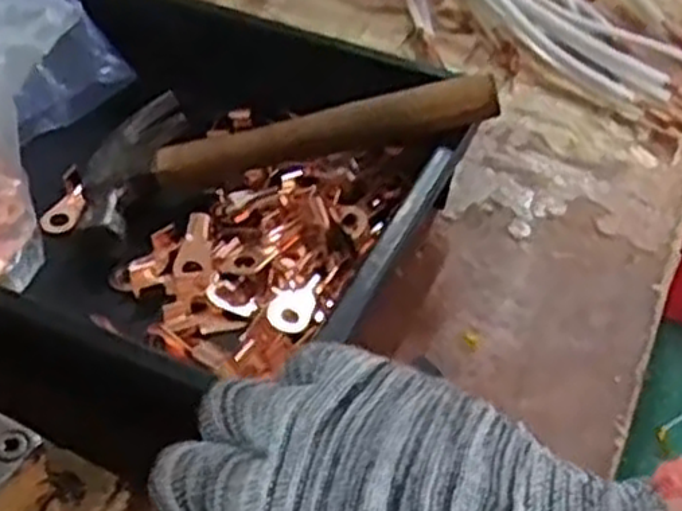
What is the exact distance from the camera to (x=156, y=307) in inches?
17.66

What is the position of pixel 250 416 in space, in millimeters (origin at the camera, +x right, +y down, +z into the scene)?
(-21, 38, 226)

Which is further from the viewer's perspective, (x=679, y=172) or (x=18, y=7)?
(x=679, y=172)

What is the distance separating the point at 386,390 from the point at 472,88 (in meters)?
0.264

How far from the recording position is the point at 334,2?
0.699m

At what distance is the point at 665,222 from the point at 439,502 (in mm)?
367

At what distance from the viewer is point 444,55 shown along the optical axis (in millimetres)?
643

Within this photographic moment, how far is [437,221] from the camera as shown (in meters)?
0.525

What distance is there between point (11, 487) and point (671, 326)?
120.4 cm

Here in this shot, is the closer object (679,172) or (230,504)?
(230,504)

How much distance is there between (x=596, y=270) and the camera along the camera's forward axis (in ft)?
1.643

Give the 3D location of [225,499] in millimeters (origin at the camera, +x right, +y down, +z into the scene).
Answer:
(-26, 55, 213)

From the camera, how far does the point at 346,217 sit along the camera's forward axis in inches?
19.53

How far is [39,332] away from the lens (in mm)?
375

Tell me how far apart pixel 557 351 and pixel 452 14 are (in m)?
0.324

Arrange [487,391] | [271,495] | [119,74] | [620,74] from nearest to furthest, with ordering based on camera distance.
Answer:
[271,495], [487,391], [119,74], [620,74]

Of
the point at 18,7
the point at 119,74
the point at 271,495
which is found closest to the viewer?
the point at 271,495

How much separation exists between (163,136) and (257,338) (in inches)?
6.02

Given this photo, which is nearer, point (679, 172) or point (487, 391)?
point (487, 391)

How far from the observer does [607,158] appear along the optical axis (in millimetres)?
573

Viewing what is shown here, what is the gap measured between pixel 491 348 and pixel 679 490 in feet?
0.665

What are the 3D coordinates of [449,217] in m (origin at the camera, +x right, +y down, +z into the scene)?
(0.060, -0.021, 0.524)

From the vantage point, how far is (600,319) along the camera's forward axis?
47.3cm
